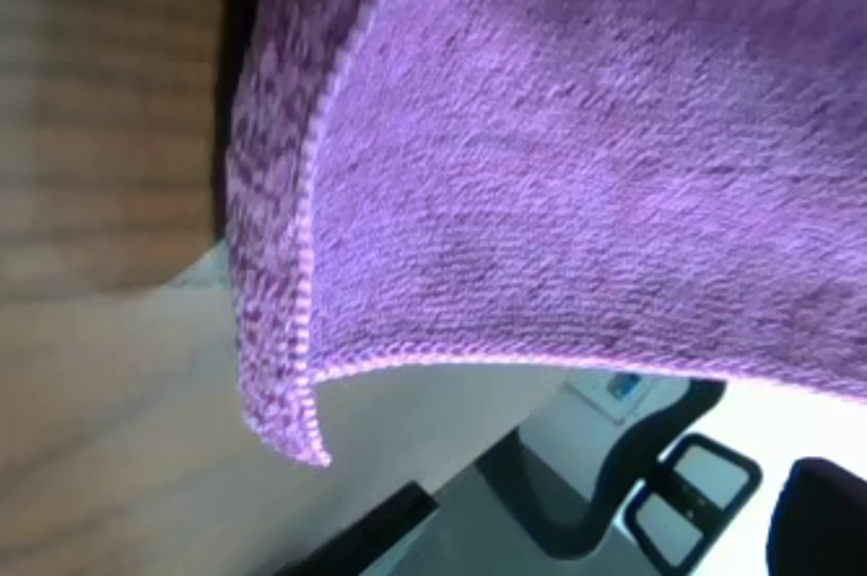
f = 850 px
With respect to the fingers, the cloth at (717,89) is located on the right.
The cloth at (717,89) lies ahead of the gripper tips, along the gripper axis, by 6.0 centimeters.
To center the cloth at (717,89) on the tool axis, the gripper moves 5.7 centimeters to the right and 2.8 centimeters up.
